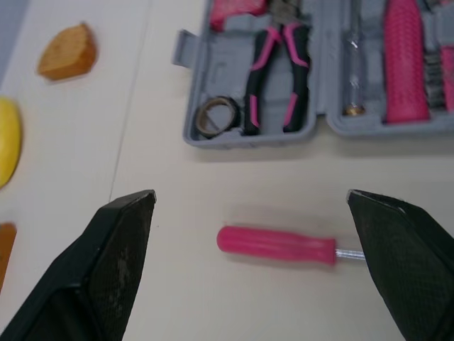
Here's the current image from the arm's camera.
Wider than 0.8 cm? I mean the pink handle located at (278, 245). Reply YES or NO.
YES
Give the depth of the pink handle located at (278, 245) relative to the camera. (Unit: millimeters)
193 mm
